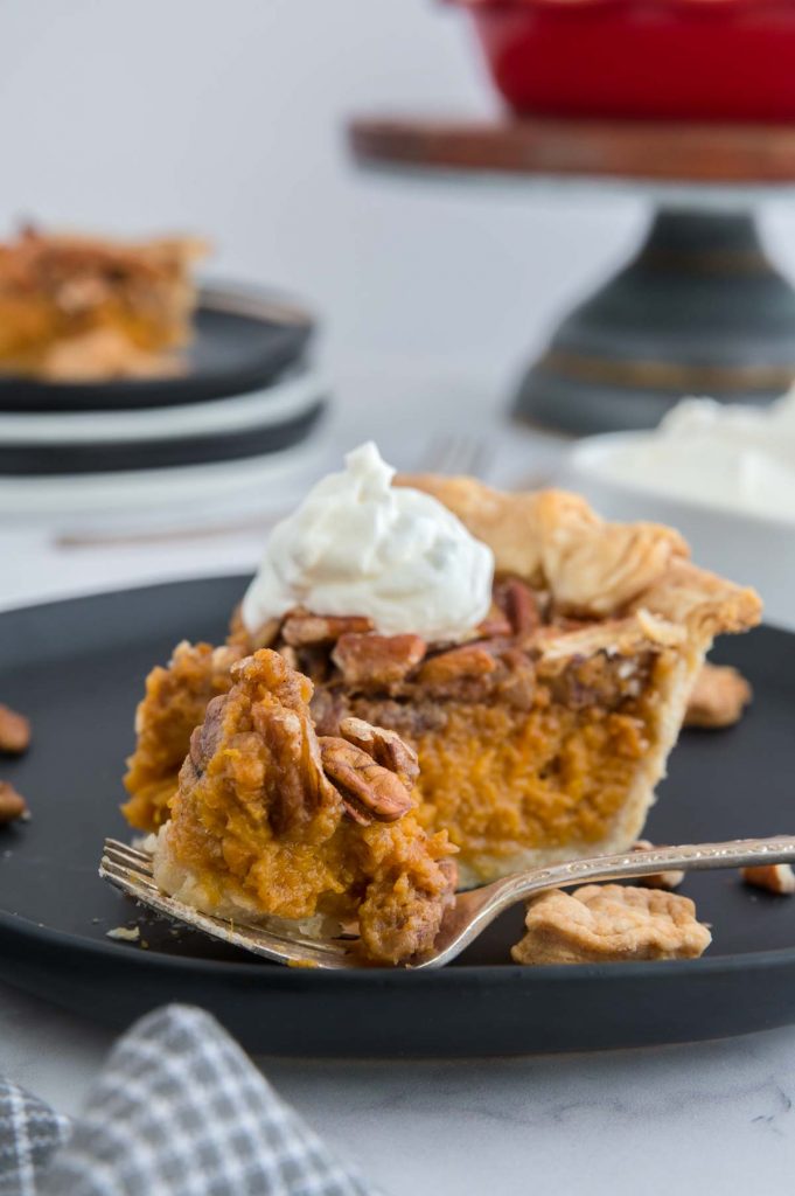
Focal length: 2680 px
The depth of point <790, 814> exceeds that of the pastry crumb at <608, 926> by 7 centimeters.
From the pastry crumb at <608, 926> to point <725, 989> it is 3 centimeters.
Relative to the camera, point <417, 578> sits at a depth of 50 centimeters.
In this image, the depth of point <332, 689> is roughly 50 centimeters.
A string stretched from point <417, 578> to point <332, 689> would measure 3 centimeters.
